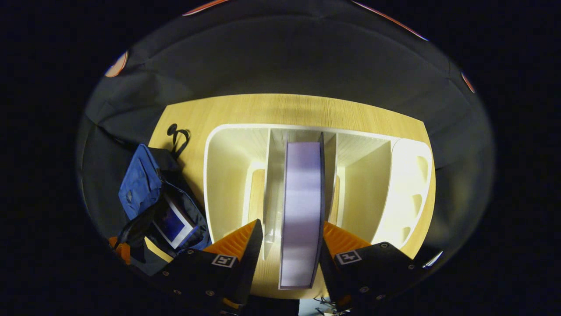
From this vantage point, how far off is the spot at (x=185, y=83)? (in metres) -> 0.270 metres
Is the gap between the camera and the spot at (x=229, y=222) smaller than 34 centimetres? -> Yes
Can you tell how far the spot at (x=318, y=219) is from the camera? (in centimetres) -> 10.7 centimetres
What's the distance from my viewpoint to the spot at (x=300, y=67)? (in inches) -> 9.0 inches
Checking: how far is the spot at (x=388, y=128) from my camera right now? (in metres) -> 0.330 metres
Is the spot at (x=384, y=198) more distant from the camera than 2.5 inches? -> Yes
